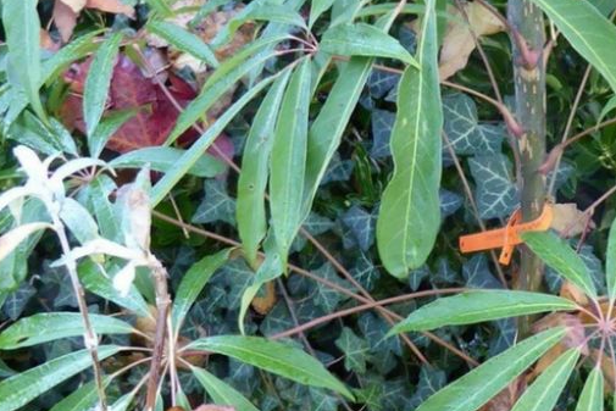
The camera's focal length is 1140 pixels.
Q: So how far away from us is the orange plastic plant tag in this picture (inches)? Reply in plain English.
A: It's about 28.5 inches away.
